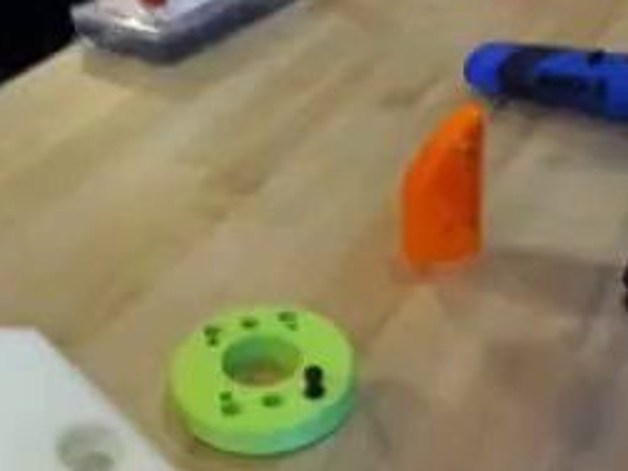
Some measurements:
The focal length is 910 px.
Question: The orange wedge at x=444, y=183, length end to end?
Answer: 8.3 centimetres.

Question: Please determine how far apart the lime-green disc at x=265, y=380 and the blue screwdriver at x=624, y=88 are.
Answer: 32.6 centimetres.

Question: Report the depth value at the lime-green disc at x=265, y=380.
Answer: 43.9 centimetres.

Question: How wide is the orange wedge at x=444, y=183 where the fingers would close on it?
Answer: 4.2 centimetres.

